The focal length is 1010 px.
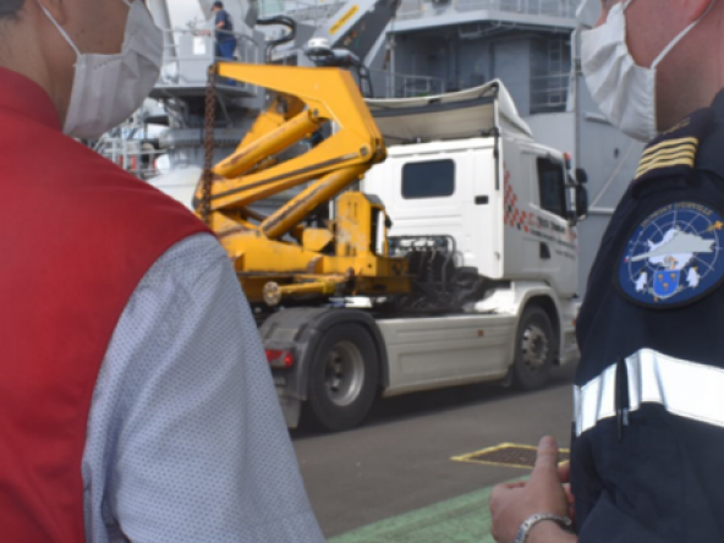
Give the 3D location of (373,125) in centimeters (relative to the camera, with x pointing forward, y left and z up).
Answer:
(980, -11, 143)

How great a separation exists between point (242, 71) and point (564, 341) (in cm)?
580

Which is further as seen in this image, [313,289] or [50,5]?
[313,289]

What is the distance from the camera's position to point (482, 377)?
1160 centimetres

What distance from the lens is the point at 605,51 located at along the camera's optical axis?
2064 millimetres

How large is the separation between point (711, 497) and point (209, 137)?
806cm

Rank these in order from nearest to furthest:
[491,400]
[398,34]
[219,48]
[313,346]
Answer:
[313,346] → [491,400] → [219,48] → [398,34]

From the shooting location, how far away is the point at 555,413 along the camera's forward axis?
10.6m

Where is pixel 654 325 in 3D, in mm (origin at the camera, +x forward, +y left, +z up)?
(1342, -390, -72)

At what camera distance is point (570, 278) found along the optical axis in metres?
13.6

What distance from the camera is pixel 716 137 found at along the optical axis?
1459mm

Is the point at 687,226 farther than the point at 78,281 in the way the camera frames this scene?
Yes

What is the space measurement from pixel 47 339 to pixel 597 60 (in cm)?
141

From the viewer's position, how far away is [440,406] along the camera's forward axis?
11531 mm

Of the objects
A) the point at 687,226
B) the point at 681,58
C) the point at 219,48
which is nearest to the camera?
the point at 687,226

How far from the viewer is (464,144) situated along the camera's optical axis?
1167 cm

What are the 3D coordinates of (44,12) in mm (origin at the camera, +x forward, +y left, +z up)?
(1474, 468, 381)

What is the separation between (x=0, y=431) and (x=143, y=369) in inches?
6.8

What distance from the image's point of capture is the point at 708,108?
5.17 ft

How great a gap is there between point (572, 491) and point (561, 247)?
1190cm

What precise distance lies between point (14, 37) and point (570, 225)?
482 inches

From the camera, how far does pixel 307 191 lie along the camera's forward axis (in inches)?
400

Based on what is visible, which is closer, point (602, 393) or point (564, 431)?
point (602, 393)
